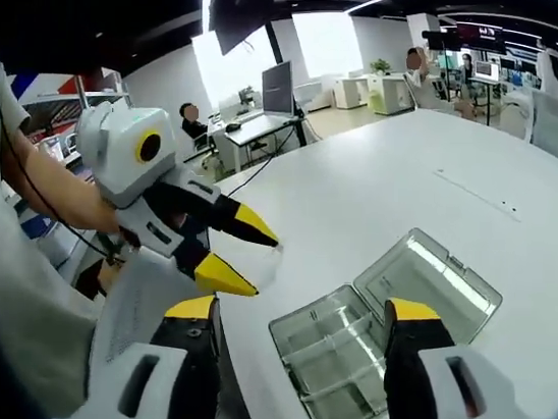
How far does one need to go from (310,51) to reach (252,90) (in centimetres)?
226.7

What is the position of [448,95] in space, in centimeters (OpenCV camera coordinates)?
(293.8, -201.1, 247.5)

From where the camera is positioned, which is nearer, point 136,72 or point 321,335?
point 321,335

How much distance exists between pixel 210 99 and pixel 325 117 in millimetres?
2398

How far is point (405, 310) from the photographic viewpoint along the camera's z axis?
8.4 centimetres

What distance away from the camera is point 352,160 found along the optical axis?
62.7 cm

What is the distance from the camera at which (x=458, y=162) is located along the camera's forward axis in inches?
17.64

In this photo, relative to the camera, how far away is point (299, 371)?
8.40 inches

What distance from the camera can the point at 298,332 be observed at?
10.27 inches

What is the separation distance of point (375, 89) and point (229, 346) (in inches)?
165.54

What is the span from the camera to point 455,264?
18.6 cm

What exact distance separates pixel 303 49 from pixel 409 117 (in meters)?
4.12

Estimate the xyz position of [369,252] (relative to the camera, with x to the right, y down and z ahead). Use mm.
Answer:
(153, 74, 338)

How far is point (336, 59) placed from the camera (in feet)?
12.71

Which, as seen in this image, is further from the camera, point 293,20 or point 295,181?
point 293,20

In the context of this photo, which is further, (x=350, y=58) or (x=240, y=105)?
(x=350, y=58)

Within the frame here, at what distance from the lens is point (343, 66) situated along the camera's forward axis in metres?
3.98

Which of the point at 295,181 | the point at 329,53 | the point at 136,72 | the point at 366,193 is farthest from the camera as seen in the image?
the point at 329,53

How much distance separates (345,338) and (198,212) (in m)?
0.22

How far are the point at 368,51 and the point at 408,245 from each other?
5580 millimetres

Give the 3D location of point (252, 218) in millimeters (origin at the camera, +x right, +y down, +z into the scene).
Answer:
(-24, 8, 191)

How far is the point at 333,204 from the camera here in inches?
18.79

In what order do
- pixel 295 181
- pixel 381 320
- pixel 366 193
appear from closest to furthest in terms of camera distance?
pixel 381 320
pixel 366 193
pixel 295 181
